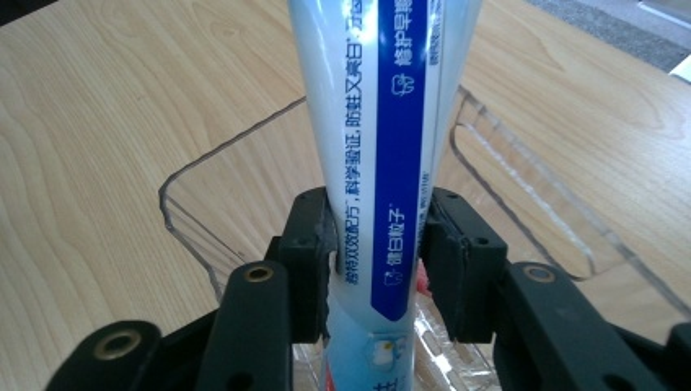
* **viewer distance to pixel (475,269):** 7 cm
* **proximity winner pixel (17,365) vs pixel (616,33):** pixel (17,365)
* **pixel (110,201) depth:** 23 cm
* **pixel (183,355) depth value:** 6 cm
